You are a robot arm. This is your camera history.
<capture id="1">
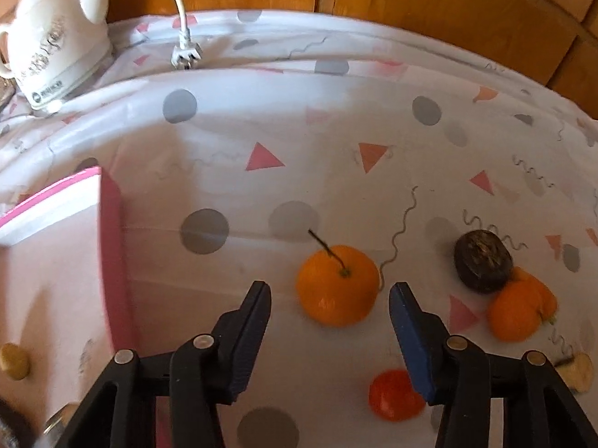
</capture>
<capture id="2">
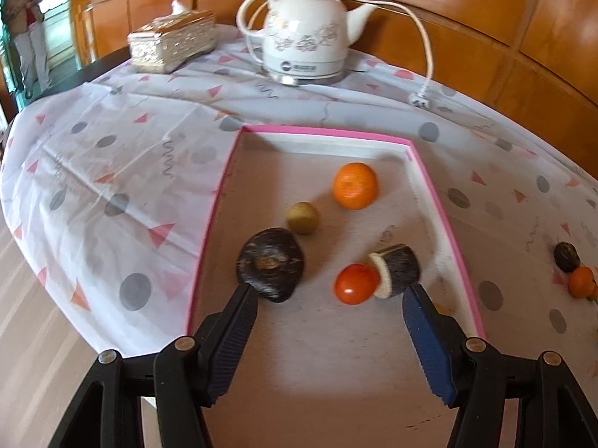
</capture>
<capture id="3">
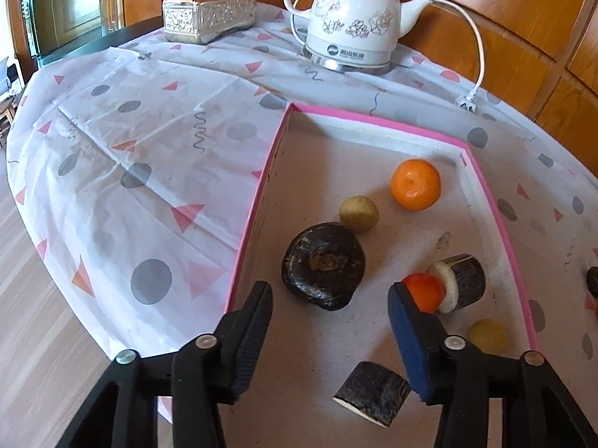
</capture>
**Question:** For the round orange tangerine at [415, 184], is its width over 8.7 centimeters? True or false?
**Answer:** false

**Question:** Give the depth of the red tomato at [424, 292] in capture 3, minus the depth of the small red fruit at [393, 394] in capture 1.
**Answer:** 4.3 centimeters

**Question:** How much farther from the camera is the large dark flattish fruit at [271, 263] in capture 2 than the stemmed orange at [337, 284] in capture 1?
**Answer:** 5.4 centimeters

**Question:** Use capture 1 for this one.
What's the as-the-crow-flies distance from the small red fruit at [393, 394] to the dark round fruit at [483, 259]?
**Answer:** 9.8 centimeters

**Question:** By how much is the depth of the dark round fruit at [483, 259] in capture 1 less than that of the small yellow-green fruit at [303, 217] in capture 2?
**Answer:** 5.9 centimeters

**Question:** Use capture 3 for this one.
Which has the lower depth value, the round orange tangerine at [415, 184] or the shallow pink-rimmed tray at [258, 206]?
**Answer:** the shallow pink-rimmed tray

